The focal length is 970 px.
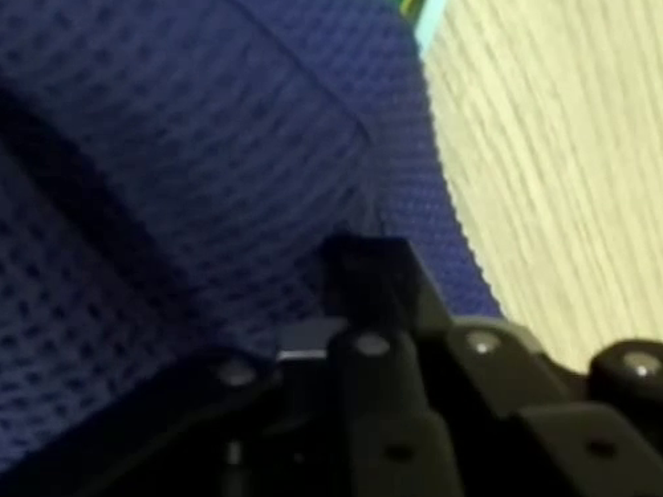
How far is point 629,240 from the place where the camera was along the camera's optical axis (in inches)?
9.33

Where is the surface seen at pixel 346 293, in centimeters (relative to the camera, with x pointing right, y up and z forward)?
(0.2, -0.6, 14.2)

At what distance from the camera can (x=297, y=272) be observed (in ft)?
0.53

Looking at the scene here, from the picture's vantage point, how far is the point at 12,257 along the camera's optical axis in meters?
0.13

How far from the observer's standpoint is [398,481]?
0.09m

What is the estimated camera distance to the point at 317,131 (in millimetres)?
154

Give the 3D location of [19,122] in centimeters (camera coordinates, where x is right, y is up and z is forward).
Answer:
(-4.6, 1.9, 13.8)

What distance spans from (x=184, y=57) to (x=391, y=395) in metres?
0.06

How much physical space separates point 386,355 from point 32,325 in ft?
0.17

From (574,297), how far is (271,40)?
0.390ft

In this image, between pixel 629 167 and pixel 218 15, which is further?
pixel 629 167

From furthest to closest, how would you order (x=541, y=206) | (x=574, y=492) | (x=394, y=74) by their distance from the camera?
(x=541, y=206)
(x=394, y=74)
(x=574, y=492)

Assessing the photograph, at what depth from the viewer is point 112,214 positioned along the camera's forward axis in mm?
148

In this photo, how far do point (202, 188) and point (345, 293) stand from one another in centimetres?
2.8

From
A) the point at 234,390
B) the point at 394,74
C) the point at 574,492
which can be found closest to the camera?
the point at 574,492

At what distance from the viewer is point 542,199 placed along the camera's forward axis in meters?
0.23

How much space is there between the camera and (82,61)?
136 mm

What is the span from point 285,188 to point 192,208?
1.5cm

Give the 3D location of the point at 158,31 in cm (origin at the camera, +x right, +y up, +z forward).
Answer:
(-2.5, 3.2, 13.9)

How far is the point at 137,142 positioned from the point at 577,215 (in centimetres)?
12.2

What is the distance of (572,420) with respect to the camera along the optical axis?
0.348ft

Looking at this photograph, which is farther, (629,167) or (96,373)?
(629,167)

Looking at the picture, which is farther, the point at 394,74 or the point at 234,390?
the point at 394,74
